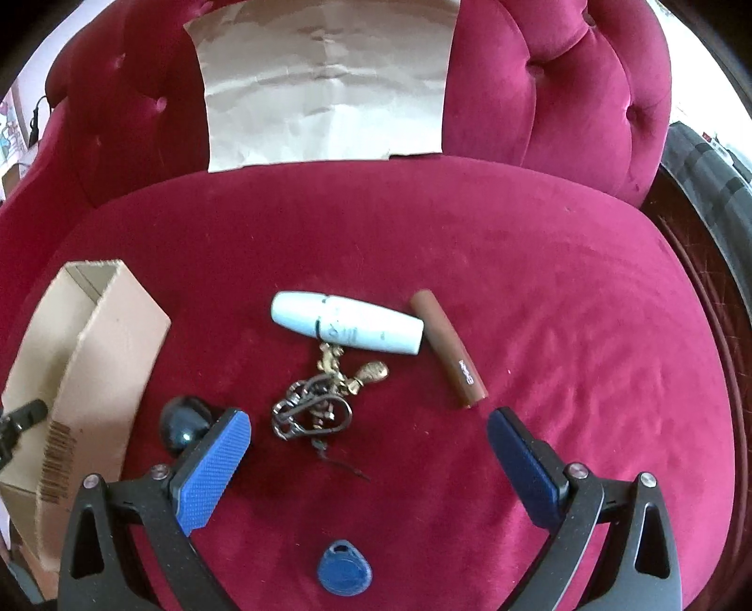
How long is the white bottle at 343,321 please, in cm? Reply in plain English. The physical length of the white bottle at 343,321 comes to roughly 8.9 cm.
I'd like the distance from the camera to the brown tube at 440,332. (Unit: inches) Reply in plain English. In camera coordinates, the brown tube at 440,332 has a depth of 6.3 in.
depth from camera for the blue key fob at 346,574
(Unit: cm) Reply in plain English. From the lens, the blue key fob at 346,574 is about 10.4 cm away.
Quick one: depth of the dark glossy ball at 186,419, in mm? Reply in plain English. The camera is separated from the dark glossy ball at 186,419 by 116 mm.
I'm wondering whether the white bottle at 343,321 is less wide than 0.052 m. yes
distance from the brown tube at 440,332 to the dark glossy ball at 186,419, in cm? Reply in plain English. In the real scene, the brown tube at 440,332 and the dark glossy ball at 186,419 are separated by 14.3 cm, point to point.
